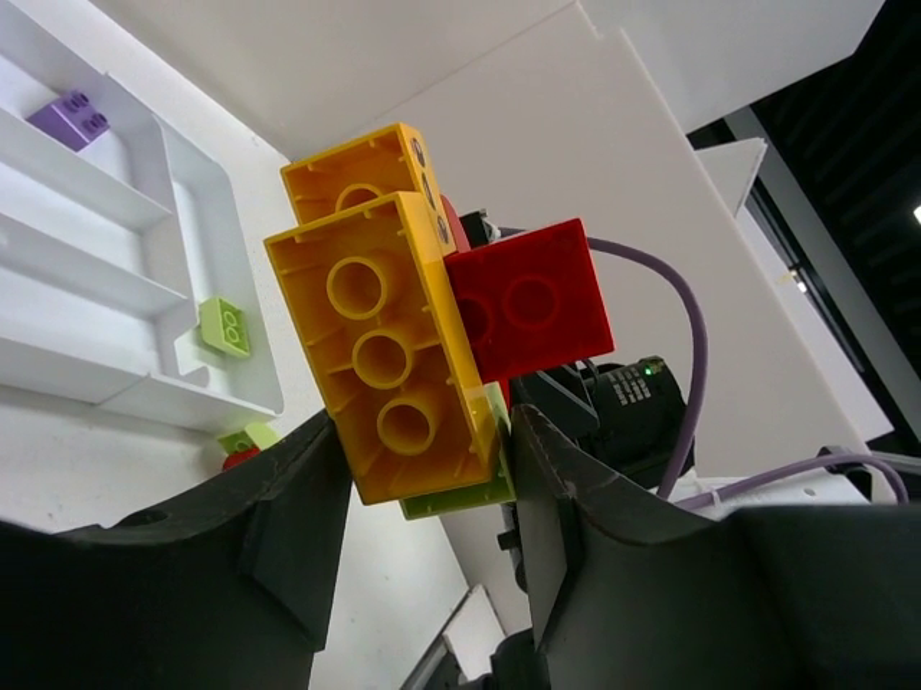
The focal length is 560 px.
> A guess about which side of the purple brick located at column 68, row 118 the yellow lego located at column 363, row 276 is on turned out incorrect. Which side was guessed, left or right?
Left
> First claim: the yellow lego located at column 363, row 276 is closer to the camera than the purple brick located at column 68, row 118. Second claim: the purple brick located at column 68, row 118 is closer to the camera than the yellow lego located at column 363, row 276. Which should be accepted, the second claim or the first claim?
The first claim
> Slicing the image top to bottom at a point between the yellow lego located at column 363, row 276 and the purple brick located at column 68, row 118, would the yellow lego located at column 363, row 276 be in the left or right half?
Right
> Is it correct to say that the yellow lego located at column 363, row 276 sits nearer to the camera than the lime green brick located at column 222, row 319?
Yes
